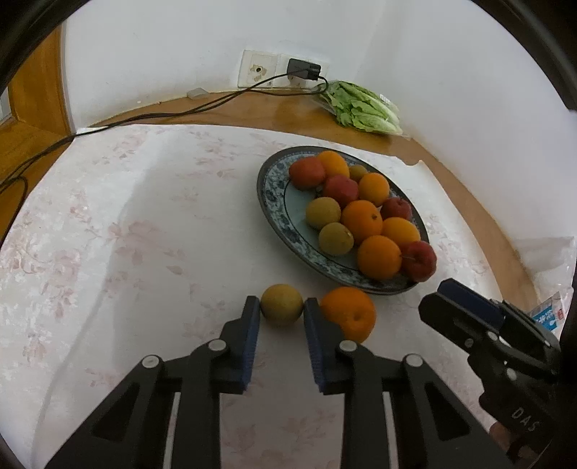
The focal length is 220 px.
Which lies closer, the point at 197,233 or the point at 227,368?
the point at 227,368

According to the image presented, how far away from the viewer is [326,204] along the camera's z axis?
0.161 m

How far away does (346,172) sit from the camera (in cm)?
19.9

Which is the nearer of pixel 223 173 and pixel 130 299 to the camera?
pixel 130 299

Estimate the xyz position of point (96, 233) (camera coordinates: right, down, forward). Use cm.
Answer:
(-14.1, -1.0, 12.7)

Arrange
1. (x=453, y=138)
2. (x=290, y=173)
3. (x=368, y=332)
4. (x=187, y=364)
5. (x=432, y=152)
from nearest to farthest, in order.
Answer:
(x=187, y=364) → (x=368, y=332) → (x=290, y=173) → (x=453, y=138) → (x=432, y=152)

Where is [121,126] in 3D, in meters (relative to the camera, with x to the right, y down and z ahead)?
(-0.224, -0.171, 0.221)

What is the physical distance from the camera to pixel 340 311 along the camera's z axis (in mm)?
111

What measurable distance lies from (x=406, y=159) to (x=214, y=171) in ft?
1.224

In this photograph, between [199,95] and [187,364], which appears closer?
[187,364]

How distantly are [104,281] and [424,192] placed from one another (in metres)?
0.399

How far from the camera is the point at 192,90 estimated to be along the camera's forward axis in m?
0.312

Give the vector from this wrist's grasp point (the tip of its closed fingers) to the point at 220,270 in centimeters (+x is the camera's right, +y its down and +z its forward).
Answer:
(-3.8, -1.9, 0.9)

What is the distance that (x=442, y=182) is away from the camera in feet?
1.240

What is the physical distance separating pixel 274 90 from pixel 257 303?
0.491m

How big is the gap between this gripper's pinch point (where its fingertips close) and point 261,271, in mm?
27

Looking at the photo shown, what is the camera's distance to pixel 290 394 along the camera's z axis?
0.104 m

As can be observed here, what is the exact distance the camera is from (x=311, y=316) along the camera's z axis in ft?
0.330

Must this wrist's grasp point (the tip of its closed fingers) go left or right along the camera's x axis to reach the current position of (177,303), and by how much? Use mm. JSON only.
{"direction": "left", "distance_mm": 60}

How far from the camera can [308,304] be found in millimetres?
112

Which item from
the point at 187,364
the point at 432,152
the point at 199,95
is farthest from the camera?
the point at 432,152

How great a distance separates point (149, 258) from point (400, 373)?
15.3 centimetres

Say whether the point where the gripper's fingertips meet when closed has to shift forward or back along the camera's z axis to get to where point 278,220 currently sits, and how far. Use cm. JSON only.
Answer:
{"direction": "forward", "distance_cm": 3.1}

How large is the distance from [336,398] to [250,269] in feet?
0.329

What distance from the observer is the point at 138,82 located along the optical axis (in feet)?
0.762

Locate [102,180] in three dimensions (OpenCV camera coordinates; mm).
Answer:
(-171, -63, 157)

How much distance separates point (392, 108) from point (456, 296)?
47.5 cm
